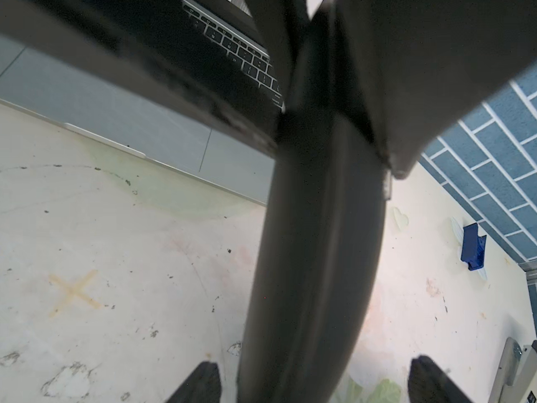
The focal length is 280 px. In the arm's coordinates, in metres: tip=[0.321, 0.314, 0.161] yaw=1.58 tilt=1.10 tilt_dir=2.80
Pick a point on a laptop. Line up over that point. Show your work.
Laptop: pixel (213, 2)
Spot straight below the gripper: (192, 374)
Error right in the picture ≈ -0.059 m (as if seen from straight overhead; perspective puts the point's pixel right of the landing spot)
Error up in the picture ≈ 0.374 m
Picture right, in the arm's axes = (cos(yaw), sin(yaw)) = (cos(1.58), sin(1.58)) = (-0.009, 1.000)
Picture up, in the arm's axes = (-sin(yaw), cos(yaw)) = (-1.000, -0.009)
Move = error right × picture right + error up × picture up = -0.059 × (-0.009, 1.000) + 0.374 × (-1.000, -0.009) = (-0.373, -0.062) m
Goal = tip + move = (0.321, 0.314) + (-0.373, -0.062) = (-0.052, 0.252) m
Length of the move = √((-0.373)² + (-0.062)²) = 0.378 m
Already lined up (within 0.02 m)? 0.378 ≥ 0.02, so no
